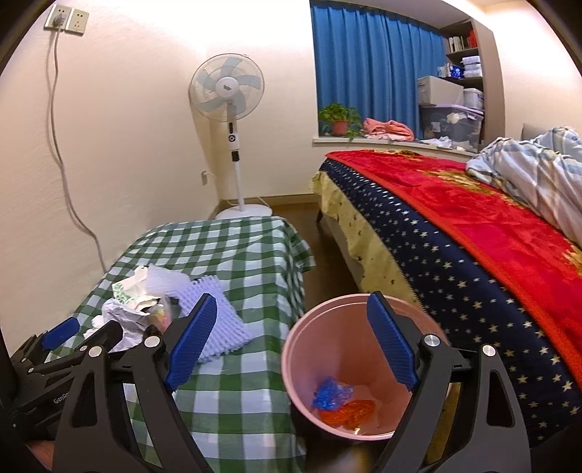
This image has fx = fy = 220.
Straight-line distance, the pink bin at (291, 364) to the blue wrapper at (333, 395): 21 centimetres.
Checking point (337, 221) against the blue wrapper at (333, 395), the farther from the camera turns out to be point (337, 221).
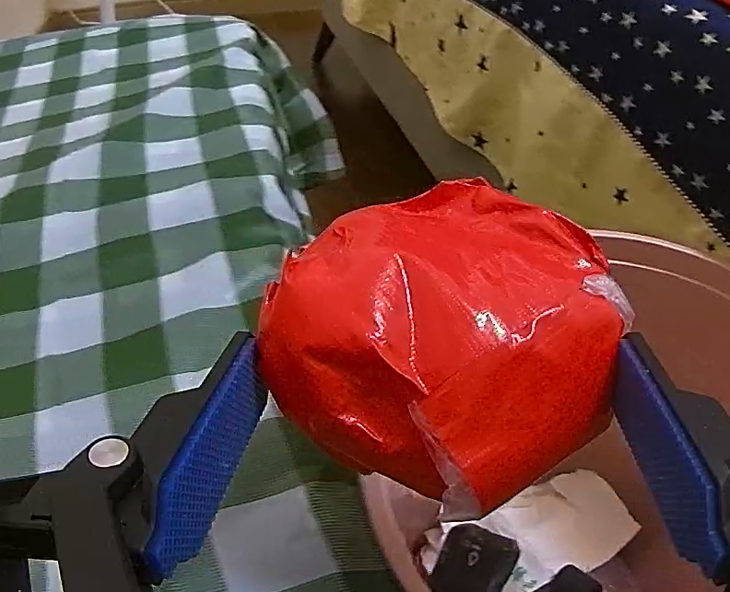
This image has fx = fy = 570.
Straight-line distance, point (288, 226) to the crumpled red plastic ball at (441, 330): 18 centimetres.
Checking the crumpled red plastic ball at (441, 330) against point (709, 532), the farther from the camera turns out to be the crumpled red plastic ball at (441, 330).
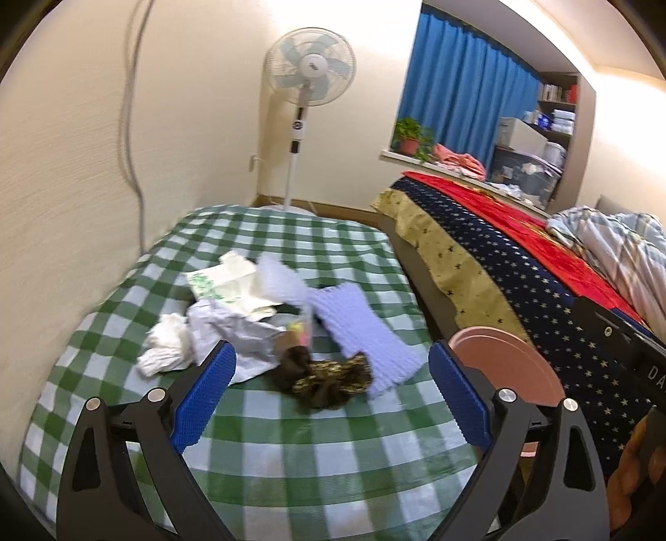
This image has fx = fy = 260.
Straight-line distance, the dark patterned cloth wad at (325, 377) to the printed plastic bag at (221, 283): 15 centimetres.
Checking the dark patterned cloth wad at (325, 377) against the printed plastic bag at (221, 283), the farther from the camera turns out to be the printed plastic bag.
